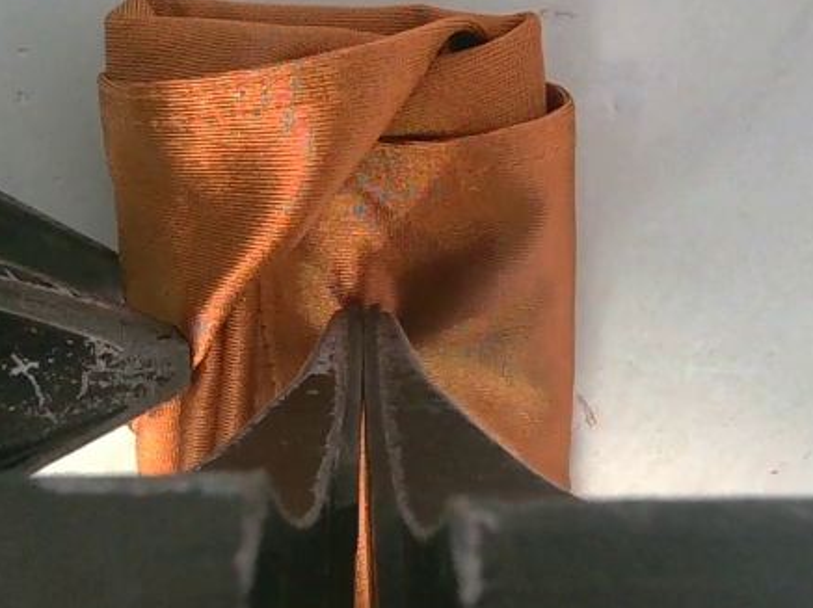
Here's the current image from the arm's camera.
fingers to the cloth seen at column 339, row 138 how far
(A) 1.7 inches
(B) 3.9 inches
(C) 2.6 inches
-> (A) 1.7 inches
